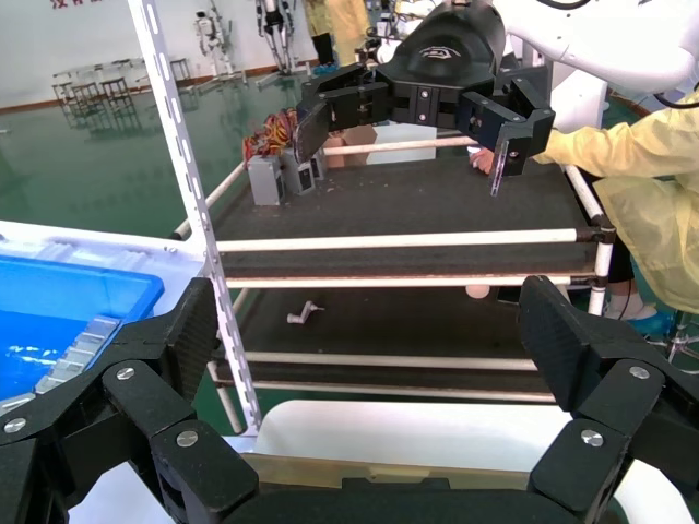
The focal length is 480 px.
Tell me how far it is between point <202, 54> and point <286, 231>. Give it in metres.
4.83 m.
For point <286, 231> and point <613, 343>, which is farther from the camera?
Point <286, 231>.
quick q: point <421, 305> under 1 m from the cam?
No.
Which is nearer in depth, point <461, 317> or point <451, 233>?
Point <451, 233>.
